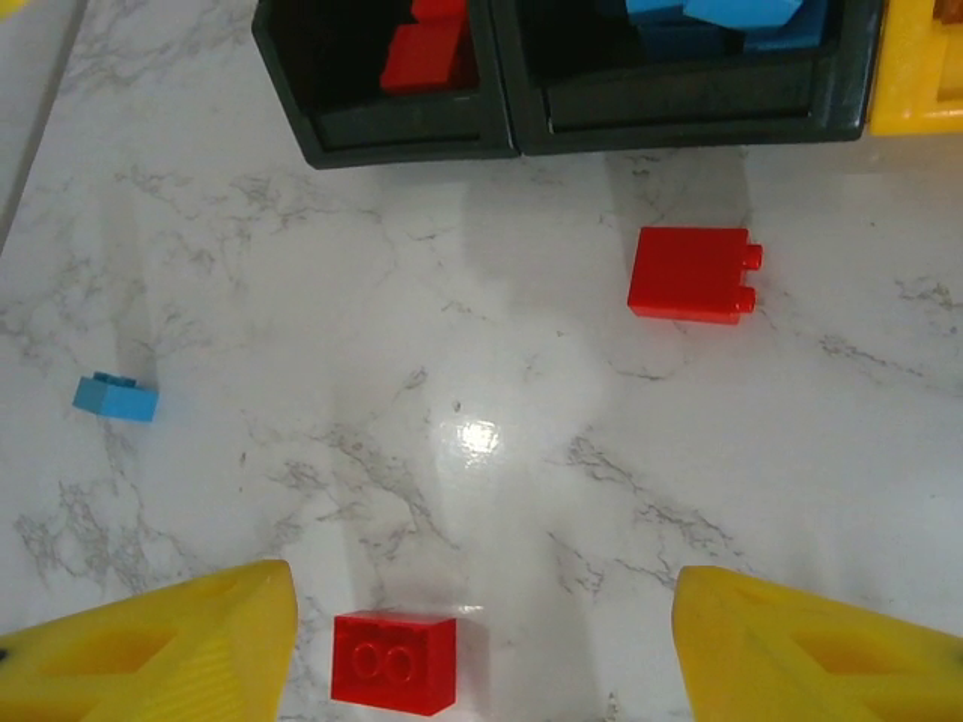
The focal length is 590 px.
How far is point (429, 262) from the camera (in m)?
0.288
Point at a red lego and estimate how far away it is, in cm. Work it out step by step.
Pixel: (689, 269)
Opposite edges: (634, 267), (743, 277)
Span in pixels = sqrt((743 - 634)**2 + (277 - 267)**2) = 109 px
Real span ~ 3.8 cm
Distance = focal length * real span / span in pixels = 590 * 3.8 / 109 = 20.6 cm
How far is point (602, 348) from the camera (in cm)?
23.8
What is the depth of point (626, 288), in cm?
23.9
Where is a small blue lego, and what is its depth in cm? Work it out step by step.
Pixel: (112, 397)
Opposite edges: (111, 417), (120, 378)
Span in pixels = sqrt((120 - 111)**2 + (417 - 378)**2) = 40 px
Real span ~ 2.4 cm
Distance = focal length * real span / span in pixels = 590 * 2.4 / 40 = 35.4 cm
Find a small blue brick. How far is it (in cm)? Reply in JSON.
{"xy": [804, 30], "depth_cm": 18.7}
